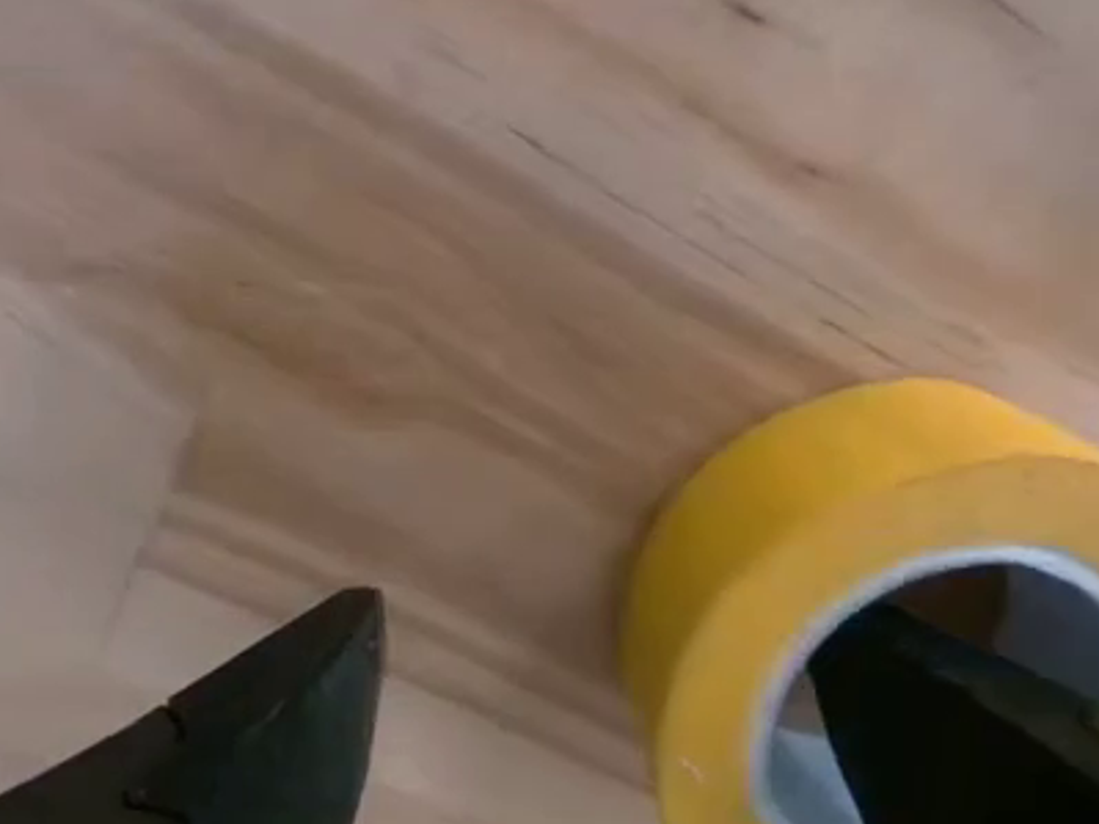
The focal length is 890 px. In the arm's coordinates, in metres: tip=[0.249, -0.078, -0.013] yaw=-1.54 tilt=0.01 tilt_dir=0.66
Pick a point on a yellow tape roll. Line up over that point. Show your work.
Yellow tape roll: at (756, 571)
Going straight down, the gripper lands at: (614, 620)
Error right in the picture ≈ 0.011 m
Error up in the picture ≈ 0.018 m
Picture right, in the arm's axes = (cos(yaw), sin(yaw)) = (cos(-1.54), sin(-1.54)) = (0.031, -1.000)
Picture up, in the arm's axes = (-sin(yaw), cos(yaw)) = (1.000, 0.031)
Move = error right × picture right + error up × picture up = 0.011 × (0.031, -1.000) + 0.018 × (1.000, 0.031) = (0.018, -0.010) m
Target = tip + move = (0.249, -0.078) + (0.018, -0.010) = (0.267, -0.088) m
Distance to move = √(0.018² + (-0.010)²) = 0.021 m
Lined up already (within 0.02 m)? 0.021 ≥ 0.02, so no
